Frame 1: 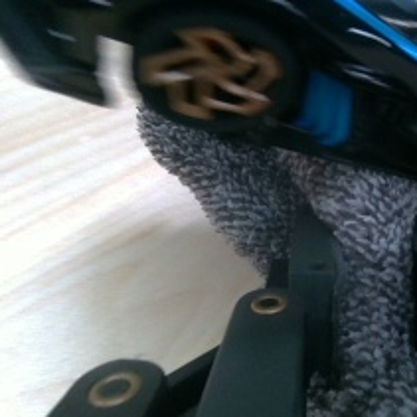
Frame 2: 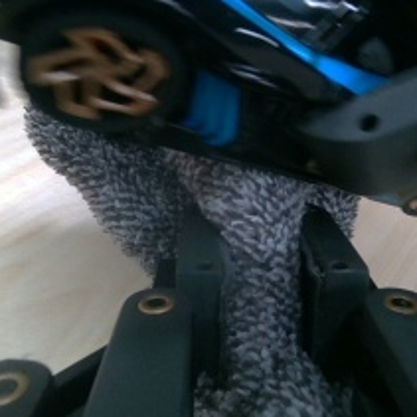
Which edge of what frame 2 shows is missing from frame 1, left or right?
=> right
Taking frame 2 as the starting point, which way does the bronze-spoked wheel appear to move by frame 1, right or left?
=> right
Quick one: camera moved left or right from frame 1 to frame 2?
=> right
